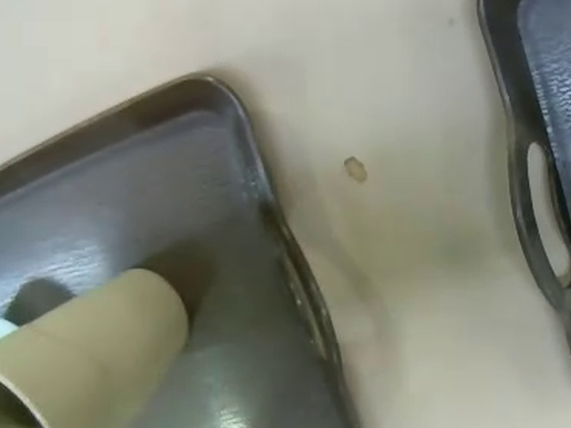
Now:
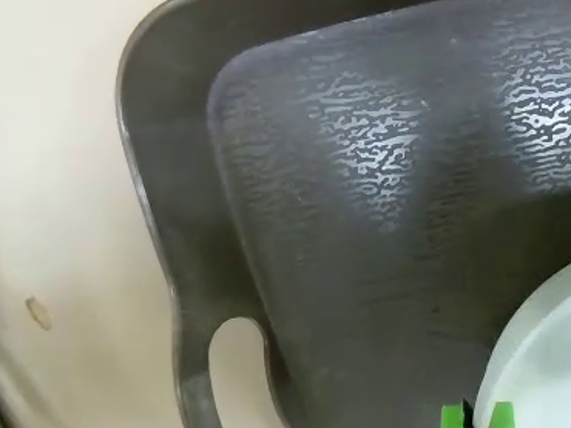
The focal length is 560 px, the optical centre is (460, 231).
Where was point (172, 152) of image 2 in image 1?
[506, 35]
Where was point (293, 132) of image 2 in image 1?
[569, 28]
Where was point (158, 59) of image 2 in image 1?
out of view
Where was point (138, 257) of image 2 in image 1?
[462, 110]
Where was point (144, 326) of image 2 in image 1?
[461, 160]
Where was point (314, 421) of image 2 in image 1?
out of view
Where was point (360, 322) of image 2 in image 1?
out of view
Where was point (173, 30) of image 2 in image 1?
out of view
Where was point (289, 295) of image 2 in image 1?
[565, 128]
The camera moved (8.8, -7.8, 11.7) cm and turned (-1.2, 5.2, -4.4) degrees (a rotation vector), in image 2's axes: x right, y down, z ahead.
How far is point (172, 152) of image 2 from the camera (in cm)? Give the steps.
Same point in image 1: (506, 35)
Lens distortion: too large to triangulate
Depth by eye ≈ 14.4 cm
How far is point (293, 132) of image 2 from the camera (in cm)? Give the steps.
Same point in image 1: (569, 28)
Lens distortion: too large to triangulate
Depth by eye ≈ 15.8 cm
